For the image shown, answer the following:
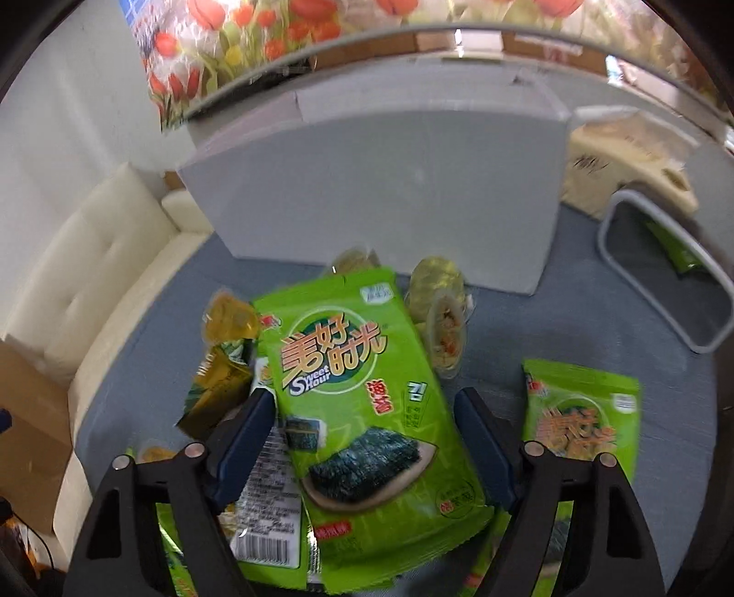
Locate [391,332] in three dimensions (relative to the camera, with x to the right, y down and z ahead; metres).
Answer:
(0.013, 0.007, 0.127)

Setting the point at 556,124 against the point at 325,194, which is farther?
the point at 325,194

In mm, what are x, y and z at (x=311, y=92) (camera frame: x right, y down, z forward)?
(-65, -287, 271)

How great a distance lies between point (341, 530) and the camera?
84mm

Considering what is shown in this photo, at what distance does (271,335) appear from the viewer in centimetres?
12.6

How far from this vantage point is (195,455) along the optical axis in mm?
67

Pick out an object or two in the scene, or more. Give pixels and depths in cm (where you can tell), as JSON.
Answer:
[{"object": "white-rimmed tray", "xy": [620, 216]}, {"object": "topmost seaweed packet", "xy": [363, 400], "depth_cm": 11.1}]

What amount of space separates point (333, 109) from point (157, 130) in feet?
3.18

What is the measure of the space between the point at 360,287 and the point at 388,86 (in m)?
0.27

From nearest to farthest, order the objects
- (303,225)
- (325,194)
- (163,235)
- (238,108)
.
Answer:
(325,194) < (303,225) < (238,108) < (163,235)

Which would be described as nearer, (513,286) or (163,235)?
(513,286)

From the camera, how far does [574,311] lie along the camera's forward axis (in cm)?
15.0

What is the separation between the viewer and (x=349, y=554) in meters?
0.08

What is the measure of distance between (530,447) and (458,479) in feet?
0.12

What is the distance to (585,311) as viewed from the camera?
0.15 meters

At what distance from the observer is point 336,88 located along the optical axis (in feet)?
0.85

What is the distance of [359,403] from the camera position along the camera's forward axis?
0.11 m

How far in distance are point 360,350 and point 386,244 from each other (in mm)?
87
